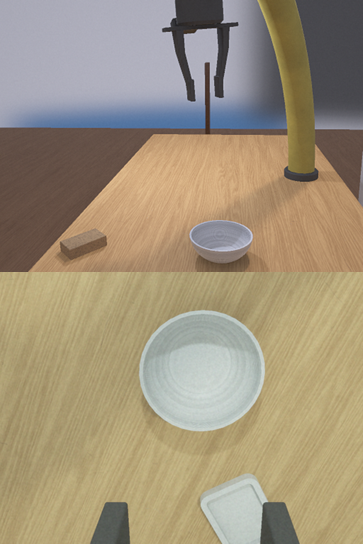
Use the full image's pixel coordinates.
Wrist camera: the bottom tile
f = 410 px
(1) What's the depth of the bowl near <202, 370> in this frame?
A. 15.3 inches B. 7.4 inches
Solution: A
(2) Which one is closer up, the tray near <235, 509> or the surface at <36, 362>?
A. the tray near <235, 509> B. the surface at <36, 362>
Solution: B
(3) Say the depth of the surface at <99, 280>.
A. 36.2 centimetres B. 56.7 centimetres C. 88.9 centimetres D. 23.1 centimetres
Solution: A
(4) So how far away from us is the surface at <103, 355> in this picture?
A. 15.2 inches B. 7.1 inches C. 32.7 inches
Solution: A
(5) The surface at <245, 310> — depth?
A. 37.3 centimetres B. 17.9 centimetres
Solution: A
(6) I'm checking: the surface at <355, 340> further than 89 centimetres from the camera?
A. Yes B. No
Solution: B
